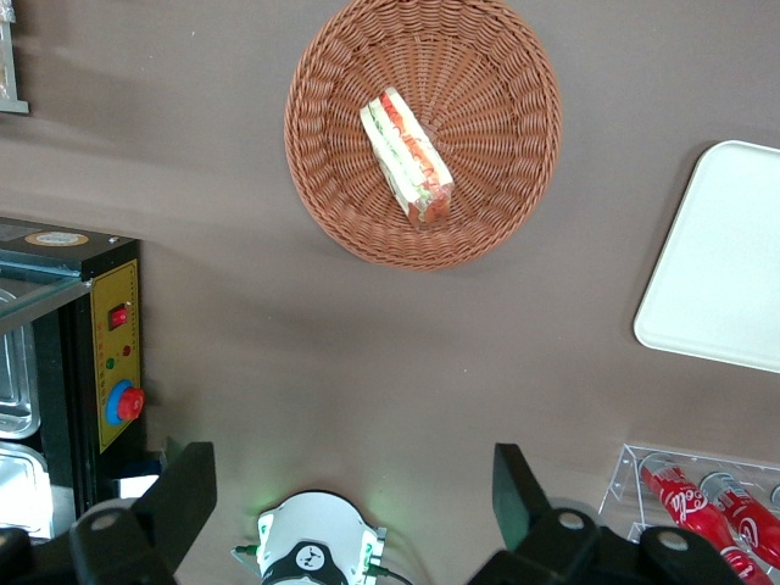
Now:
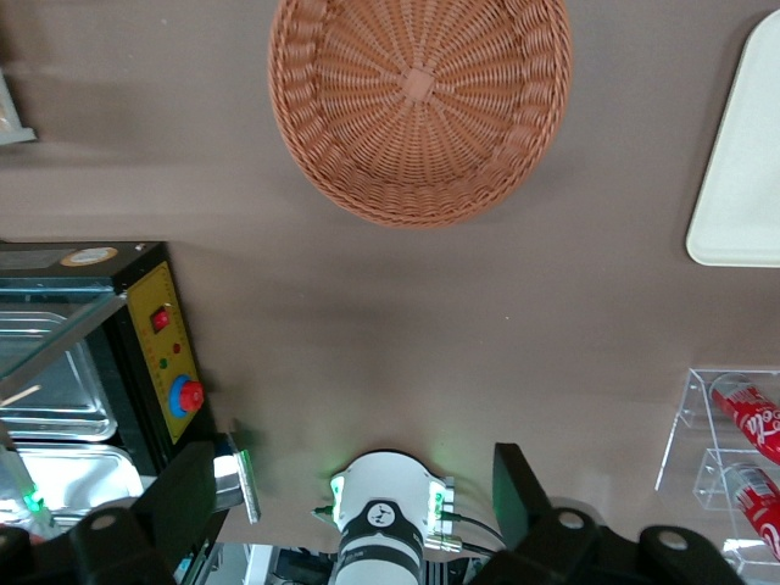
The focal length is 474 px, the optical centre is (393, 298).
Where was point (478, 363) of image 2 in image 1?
[430, 412]
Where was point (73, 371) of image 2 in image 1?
[6, 357]
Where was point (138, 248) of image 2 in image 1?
[111, 240]
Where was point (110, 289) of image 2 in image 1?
[76, 274]
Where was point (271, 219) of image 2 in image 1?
[254, 237]
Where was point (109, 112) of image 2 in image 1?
[114, 103]
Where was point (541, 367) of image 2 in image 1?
[490, 424]
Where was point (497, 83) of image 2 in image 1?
[491, 152]
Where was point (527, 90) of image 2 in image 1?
[516, 163]
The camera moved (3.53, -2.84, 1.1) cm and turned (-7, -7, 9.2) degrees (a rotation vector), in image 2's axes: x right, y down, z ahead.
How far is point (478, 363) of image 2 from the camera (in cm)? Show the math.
In image 1: (430, 412)
Lens distortion: small
With the camera's turn undone = (430, 412) rotated by (7, 7, -9.2) degrees = (501, 342)
Shift in x = 501 - 478 = 23 px
Pixels from centre = 501 - 393 = 108 px
Depth = (focal length · move right - pixels from centre · move ahead) / shift = (474 · 3.53 - 108 · 1.1) / 23 = (1673.22 - 118.8) / 23 = 1554.42 / 23 = 67.6 cm
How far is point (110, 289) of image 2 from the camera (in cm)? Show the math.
In image 1: (76, 274)
Lens distortion: small
With the camera's turn undone = (76, 274) rotated by (7, 7, -9.2) degrees = (148, 263)
Shift in x = 148 - 110 = 38 px
Pixels from centre = 148 - 393 = -245 px
Depth = (focal length · move right - pixels from centre · move ahead) / shift = (474 · 3.53 - (-245) · 1.1) / 38 = (1673.22 - (-269.5)) / 38 = 1942.72 / 38 = 51.1 cm
